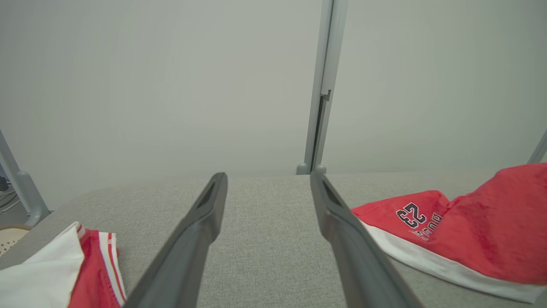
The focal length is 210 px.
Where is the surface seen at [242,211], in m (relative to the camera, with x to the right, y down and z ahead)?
(-0.047, 0.075, 0.326)

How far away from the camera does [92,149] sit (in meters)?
0.670

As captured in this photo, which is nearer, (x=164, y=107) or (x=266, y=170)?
(x=164, y=107)

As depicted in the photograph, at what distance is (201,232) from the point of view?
0.074 m

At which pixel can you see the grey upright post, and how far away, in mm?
(322, 85), 667 mm

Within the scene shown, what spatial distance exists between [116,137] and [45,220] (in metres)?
0.408

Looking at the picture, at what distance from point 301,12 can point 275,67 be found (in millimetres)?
160

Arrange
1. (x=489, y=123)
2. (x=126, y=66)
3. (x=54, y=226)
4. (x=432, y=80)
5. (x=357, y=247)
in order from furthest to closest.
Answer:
(x=489, y=123) → (x=432, y=80) → (x=126, y=66) → (x=54, y=226) → (x=357, y=247)

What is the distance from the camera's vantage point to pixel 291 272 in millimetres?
232

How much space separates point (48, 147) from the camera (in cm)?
64.7

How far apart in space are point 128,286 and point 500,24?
3.688 ft

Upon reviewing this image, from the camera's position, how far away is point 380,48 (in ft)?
2.039

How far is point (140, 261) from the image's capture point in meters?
0.242

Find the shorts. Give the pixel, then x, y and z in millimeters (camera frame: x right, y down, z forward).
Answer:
[470, 239], at (229, 88, 233)

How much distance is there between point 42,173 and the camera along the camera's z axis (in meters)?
0.683

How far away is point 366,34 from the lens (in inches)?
23.67

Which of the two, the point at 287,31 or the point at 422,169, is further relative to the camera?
the point at 422,169

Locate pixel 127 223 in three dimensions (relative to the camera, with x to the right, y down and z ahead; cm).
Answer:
(-21.1, 8.7, 30.0)

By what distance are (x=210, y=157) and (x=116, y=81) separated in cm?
35.0
